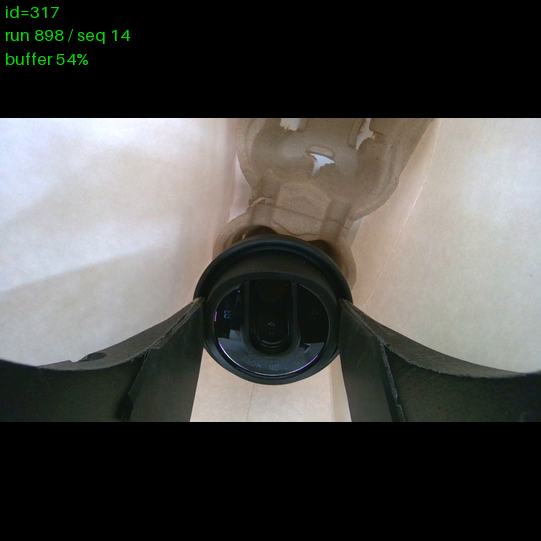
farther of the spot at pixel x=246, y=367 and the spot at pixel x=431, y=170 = the spot at pixel x=431, y=170
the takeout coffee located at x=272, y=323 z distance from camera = 14.2 centimeters
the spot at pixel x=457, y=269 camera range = 22.7 centimeters
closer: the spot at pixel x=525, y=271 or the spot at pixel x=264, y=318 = the spot at pixel x=264, y=318
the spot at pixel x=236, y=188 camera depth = 23.1 centimeters
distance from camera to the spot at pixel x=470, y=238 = 21.3 centimeters
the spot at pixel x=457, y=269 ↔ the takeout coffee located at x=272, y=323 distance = 17.8 centimeters
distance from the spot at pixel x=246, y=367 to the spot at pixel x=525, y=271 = 23.3 centimeters
